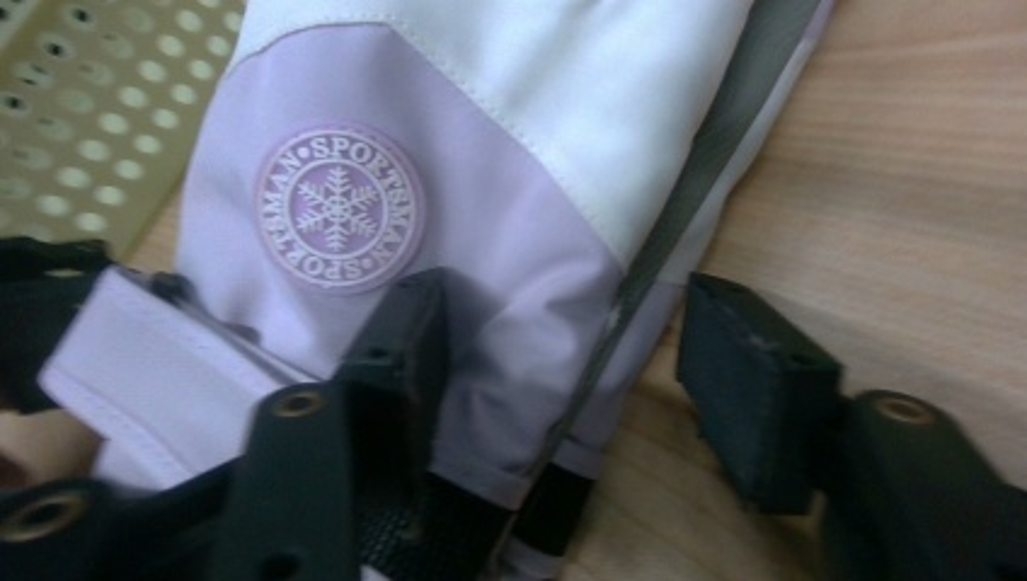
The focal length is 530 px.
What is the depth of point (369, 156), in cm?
9.8
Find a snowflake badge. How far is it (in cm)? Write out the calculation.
Position in the image: (337, 209)
Edge pixels: (260, 208), (422, 208)
Size in the image = 422 − 260 = 162 px
Physical size ≈ 3.2 cm
Distance = focal length × physical size / size in the image = 530 × 3.2 / 162 = 10.5 cm
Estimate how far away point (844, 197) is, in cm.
11.2
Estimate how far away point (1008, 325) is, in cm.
9.1
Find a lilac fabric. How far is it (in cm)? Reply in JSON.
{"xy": [485, 146], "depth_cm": 9.9}
